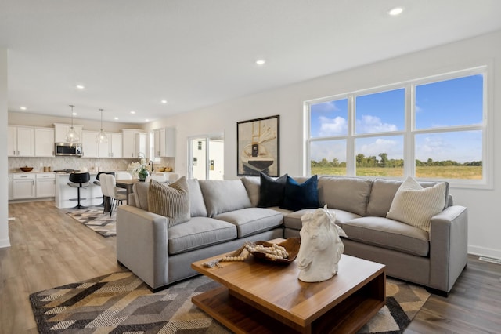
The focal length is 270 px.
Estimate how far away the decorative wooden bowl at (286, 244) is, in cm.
207.0
